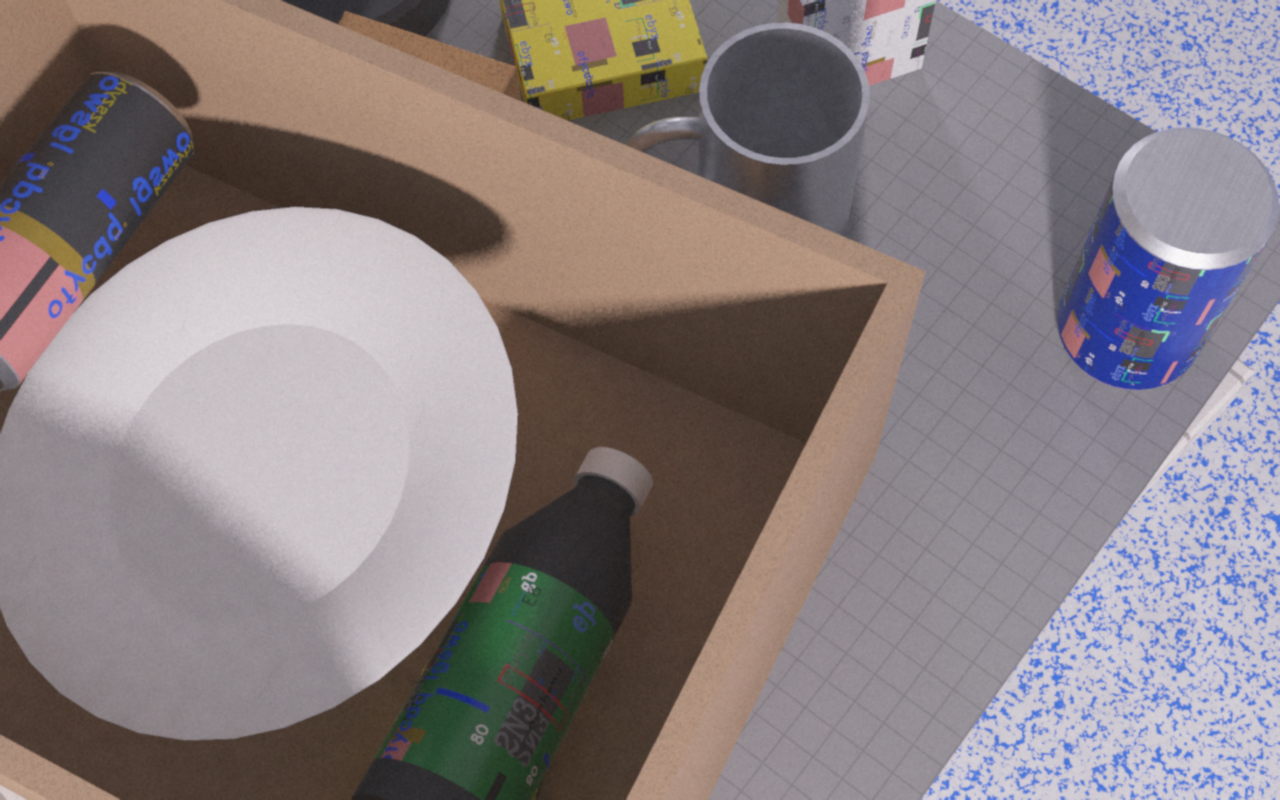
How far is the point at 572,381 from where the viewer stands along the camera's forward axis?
796 millimetres

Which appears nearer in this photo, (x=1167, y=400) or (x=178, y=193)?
(x=1167, y=400)

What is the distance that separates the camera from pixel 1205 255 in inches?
26.86

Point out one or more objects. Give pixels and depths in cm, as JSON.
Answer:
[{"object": "plate", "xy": [253, 473], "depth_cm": 67.7}, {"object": "mug", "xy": [778, 116], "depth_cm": 80.3}]

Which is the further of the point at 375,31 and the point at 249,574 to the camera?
the point at 375,31

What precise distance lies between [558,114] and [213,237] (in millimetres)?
207

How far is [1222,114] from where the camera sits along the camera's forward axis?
6.355ft

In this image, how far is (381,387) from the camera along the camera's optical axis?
68.0 cm

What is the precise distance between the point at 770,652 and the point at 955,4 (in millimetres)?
1457

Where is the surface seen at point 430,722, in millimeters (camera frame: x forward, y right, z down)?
(632, -76, 117)

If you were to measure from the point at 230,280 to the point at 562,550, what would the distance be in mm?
178

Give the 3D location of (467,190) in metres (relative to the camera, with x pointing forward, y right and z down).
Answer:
(0.724, -0.072, -0.087)

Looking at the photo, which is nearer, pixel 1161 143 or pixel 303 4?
pixel 1161 143

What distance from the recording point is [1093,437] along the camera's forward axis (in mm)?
783

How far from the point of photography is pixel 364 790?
627mm

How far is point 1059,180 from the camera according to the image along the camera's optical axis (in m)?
0.839

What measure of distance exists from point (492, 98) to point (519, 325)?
0.549 ft

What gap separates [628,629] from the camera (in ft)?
2.448
